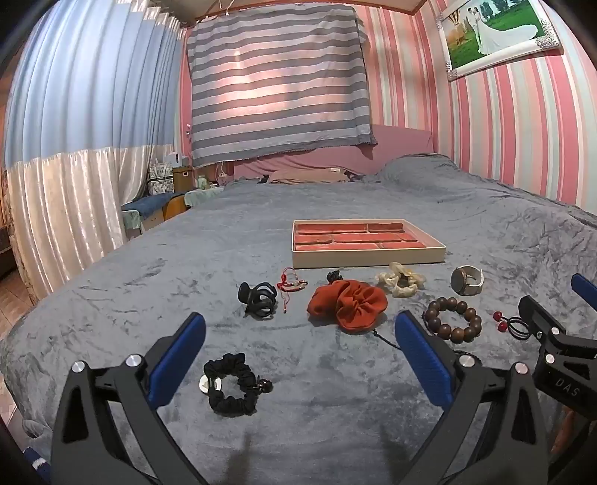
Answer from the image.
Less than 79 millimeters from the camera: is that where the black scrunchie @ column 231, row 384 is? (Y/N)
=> N
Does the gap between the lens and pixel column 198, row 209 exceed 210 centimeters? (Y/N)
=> N
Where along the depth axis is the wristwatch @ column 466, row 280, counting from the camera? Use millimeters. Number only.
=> 316
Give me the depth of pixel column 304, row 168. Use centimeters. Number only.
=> 204.0
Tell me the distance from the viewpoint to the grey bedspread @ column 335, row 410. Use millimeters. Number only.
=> 165
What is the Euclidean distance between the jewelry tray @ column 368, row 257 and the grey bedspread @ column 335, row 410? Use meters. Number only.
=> 0.307
